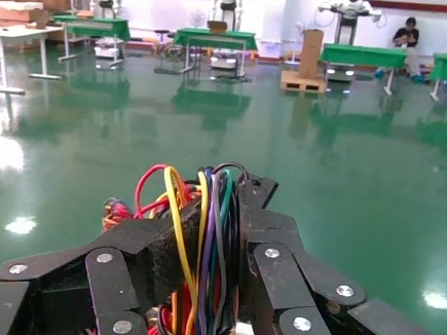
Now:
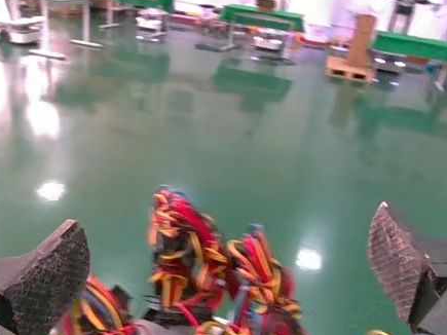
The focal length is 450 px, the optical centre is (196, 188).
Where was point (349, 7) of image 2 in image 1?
[298, 23]
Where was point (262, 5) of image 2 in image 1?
[214, 27]
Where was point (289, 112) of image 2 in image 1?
[248, 127]
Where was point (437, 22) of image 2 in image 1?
[379, 31]
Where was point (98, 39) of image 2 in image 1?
[56, 71]
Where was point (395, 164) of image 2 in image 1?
[351, 168]
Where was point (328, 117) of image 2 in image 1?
[285, 129]
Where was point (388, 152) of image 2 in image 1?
[345, 157]
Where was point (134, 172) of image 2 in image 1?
[101, 197]
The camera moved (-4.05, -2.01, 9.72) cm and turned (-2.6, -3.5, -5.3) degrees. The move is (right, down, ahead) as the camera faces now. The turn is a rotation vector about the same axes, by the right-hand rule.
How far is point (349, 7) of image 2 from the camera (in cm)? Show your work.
Same point in image 1: (298, 23)
Lens distortion: small
With the camera's turn undone = (298, 23) rotated by (2.6, 3.5, 5.3) degrees = (346, 8)
Parallax in x = 346 - 349 = -3 px, too small to triangulate
Depth by eye ≈ 816.3 cm
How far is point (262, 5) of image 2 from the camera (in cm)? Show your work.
Same point in image 1: (214, 27)
Lens distortion: small
With the camera's turn undone = (214, 27) rotated by (2.6, 3.5, 5.3) degrees = (258, 6)
Parallax in x = 258 - 262 = -4 px, too small to triangulate
Depth by eye ≈ 715.4 cm
